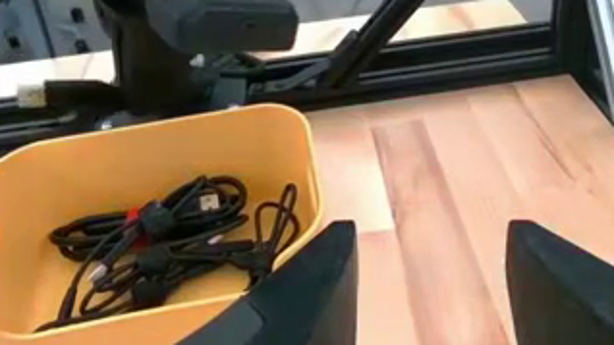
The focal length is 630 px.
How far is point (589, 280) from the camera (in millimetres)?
78

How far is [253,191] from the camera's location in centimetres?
44.9

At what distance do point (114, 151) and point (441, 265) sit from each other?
23.1 centimetres

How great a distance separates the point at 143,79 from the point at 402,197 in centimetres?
20.0

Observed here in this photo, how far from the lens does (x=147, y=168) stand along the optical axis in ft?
1.46

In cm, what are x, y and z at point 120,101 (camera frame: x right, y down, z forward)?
(-13.5, -5.3, 47.4)

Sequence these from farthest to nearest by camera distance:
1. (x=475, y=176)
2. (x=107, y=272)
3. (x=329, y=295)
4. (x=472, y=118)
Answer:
(x=472, y=118), (x=475, y=176), (x=107, y=272), (x=329, y=295)

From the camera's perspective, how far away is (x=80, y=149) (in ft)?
1.43

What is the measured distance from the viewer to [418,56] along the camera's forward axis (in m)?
0.59

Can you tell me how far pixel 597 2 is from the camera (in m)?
0.49

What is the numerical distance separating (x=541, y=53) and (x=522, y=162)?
0.15m

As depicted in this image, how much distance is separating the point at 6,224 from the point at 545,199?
14.15 inches

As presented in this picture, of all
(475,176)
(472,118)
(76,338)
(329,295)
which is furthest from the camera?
(472,118)

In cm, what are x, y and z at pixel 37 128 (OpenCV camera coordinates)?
(-23.7, -4.0, 58.4)

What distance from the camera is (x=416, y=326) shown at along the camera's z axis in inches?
14.43

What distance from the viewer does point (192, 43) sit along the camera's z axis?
0.834 feet

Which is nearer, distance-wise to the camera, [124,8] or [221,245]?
[124,8]

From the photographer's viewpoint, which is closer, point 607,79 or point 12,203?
point 12,203

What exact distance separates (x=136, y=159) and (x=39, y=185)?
0.211 feet

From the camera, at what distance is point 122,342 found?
353 millimetres

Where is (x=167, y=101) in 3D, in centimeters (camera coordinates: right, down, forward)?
(-9.8, -5.1, 45.7)

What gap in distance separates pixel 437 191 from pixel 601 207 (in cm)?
11.7
